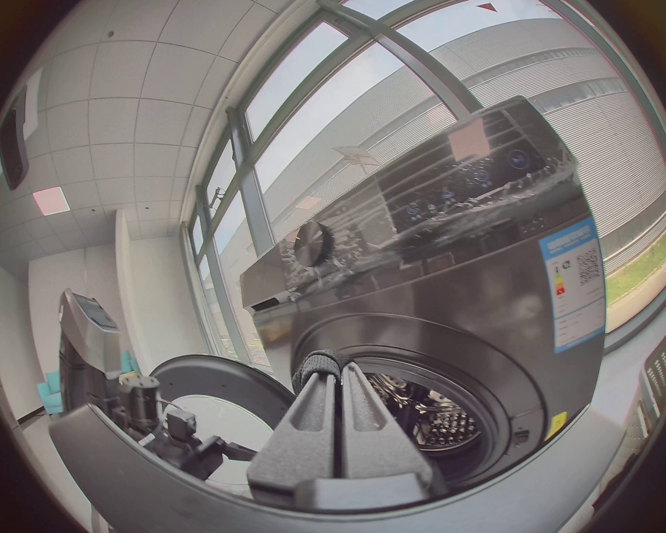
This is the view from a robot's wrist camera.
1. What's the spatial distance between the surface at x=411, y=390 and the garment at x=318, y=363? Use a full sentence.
distance from the surface at x=411, y=390 to the garment at x=318, y=363 is roughly 0.604 metres
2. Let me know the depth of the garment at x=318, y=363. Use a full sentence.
Along the camera's viewing axis, the garment at x=318, y=363 is 0.078 metres out.
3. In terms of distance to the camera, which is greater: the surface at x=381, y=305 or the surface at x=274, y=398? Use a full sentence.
Between the surface at x=381, y=305 and the surface at x=274, y=398, the greater distance from the camera belongs to the surface at x=274, y=398.
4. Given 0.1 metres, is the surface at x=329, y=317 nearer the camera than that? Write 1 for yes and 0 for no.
0
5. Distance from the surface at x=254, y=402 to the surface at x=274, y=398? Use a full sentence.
Measured in 3D, the distance from the surface at x=274, y=398 to the surface at x=254, y=402 is 0.043 metres.
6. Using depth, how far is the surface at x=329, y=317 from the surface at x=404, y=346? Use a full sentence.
Between the surface at x=329, y=317 and the surface at x=404, y=346, the distance is 0.106 metres.
